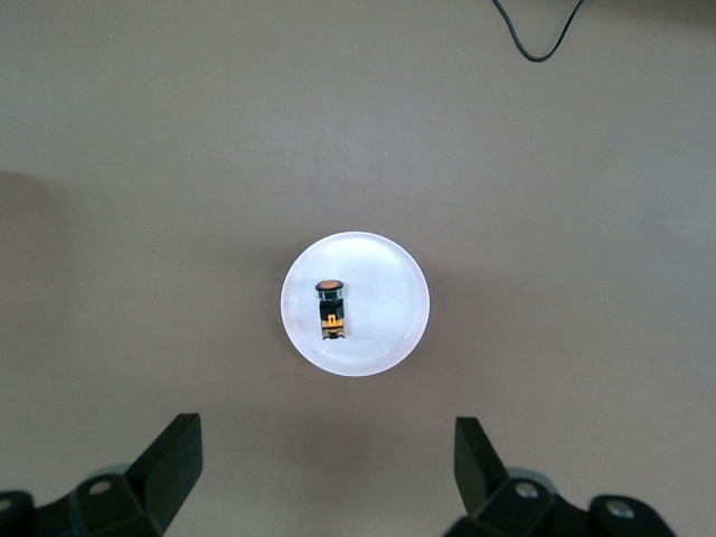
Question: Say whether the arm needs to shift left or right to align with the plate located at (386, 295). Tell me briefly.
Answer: The plate? right.

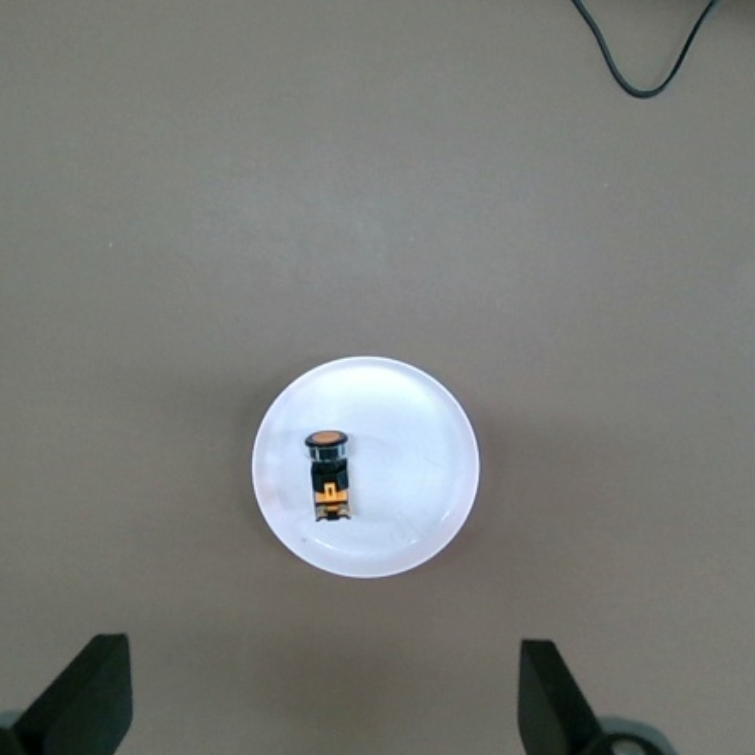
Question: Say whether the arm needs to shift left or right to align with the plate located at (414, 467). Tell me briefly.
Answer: The plate? right.

